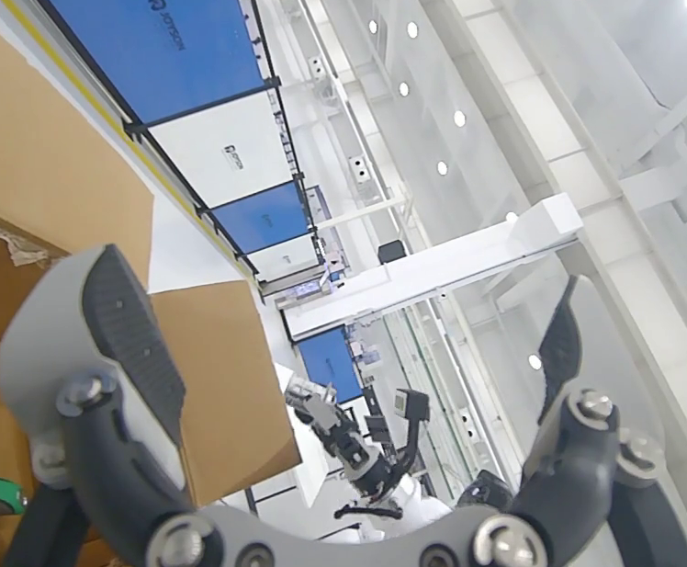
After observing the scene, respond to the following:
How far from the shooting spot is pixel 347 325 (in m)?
7.194

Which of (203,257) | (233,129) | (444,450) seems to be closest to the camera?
(233,129)

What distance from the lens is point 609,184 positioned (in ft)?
16.689

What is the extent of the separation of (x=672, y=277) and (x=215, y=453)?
5.819 m

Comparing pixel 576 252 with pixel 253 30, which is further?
pixel 576 252

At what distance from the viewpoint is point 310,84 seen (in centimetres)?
707.4

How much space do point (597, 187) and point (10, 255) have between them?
590.2 centimetres

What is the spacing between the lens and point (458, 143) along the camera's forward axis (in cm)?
653.9

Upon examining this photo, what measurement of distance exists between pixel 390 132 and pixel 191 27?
5578 mm

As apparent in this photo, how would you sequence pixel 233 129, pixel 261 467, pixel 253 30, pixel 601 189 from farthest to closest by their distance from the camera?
pixel 601 189 → pixel 233 129 → pixel 253 30 → pixel 261 467

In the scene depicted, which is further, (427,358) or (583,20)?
(427,358)

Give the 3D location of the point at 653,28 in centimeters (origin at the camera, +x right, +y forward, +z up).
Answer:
(301.7, 393.8, 248.1)

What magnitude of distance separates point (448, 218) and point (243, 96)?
4.989 metres

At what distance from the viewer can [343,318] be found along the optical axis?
655.2 cm

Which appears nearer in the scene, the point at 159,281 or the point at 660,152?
the point at 159,281

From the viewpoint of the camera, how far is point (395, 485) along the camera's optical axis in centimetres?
56.3

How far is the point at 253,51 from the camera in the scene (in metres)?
2.718

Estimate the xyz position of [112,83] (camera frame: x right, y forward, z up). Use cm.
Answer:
(-145.3, 265.1, 125.6)

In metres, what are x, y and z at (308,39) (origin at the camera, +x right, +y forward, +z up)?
(-0.592, 7.069, 4.097)

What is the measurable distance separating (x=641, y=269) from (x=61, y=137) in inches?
232.30

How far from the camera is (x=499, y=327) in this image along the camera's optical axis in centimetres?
714.7

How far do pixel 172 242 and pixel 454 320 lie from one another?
17.077 feet

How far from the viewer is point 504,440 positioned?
667.6cm
